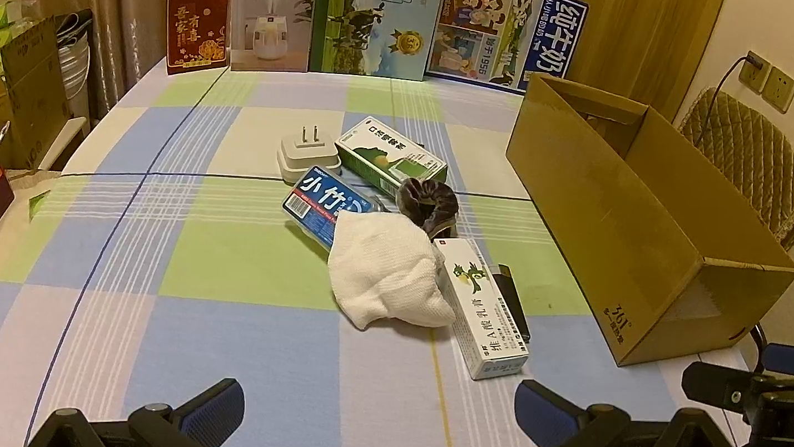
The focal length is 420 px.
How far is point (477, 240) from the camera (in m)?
0.399
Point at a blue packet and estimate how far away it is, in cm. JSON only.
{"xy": [321, 205], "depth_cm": 33.6}
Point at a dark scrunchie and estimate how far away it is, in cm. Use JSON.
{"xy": [428, 205], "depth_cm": 37.0}
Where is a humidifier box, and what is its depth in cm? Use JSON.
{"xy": [274, 19], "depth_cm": 54.3}
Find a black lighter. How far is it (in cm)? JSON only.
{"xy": [511, 301], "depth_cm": 33.4}
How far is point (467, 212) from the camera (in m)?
0.430
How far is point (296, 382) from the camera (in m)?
0.266
